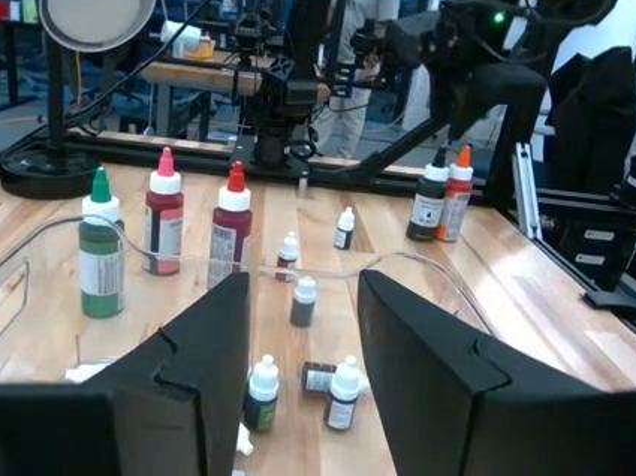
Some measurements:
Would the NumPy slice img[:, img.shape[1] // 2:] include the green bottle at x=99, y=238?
No
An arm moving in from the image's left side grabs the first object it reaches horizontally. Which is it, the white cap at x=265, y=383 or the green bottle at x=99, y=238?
The green bottle
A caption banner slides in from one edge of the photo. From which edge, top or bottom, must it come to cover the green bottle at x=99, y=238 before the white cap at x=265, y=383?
Top
